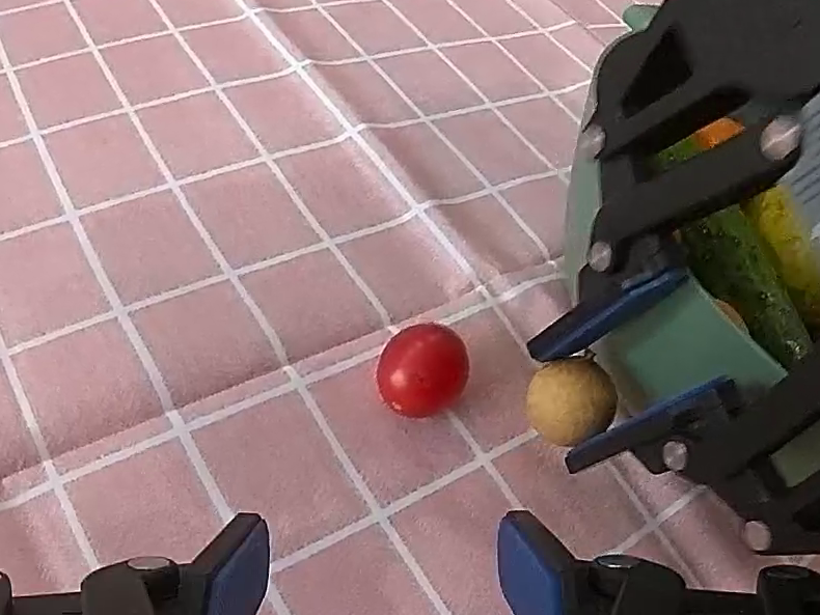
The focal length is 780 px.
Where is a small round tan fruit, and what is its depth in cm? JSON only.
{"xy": [571, 400], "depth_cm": 20.3}
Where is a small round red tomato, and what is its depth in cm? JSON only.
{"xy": [422, 367], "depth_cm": 22.3}
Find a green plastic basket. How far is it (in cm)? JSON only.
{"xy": [678, 341], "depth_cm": 19.4}
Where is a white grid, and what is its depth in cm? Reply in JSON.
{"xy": [65, 193], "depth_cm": 25.3}
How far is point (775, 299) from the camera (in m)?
0.24
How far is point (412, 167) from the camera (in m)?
0.30
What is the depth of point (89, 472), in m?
0.20
